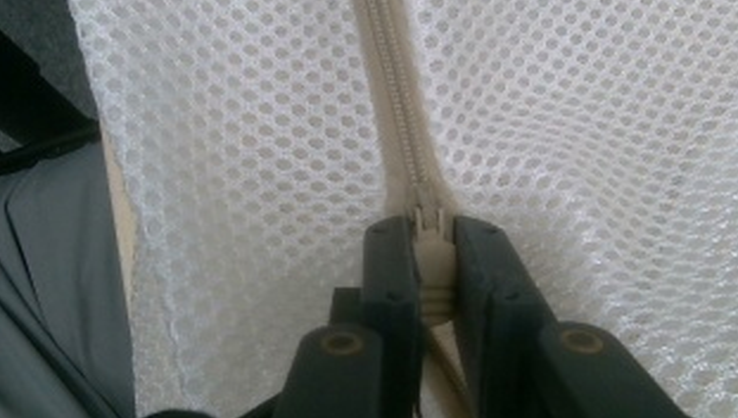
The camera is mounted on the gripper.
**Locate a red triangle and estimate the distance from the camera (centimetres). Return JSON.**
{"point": null, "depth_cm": null}

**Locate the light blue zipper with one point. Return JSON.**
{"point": null}

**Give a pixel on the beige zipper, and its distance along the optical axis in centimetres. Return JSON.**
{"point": [385, 46], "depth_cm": 10.0}

